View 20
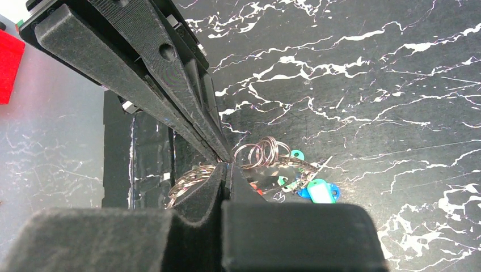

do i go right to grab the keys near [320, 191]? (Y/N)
Y
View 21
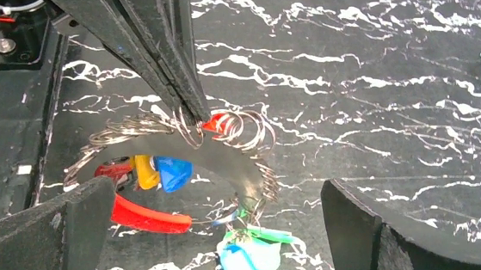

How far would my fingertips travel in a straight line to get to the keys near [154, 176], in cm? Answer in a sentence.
The Euclidean distance from the gripper fingertips to the keys near [154, 176] is 5.9 cm.
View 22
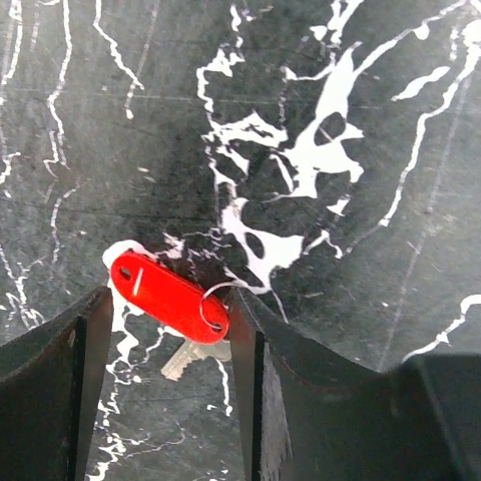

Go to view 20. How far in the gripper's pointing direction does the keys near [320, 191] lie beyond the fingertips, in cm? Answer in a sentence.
The along-axis distance from the fingertips to the keys near [320, 191] works out to 3.7 cm.
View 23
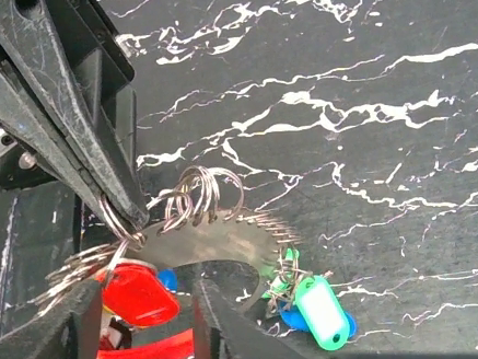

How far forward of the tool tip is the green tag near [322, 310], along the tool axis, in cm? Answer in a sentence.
In the pointing direction, the distance still to close between the jaws and the green tag near [322, 310] is 4.5 cm.
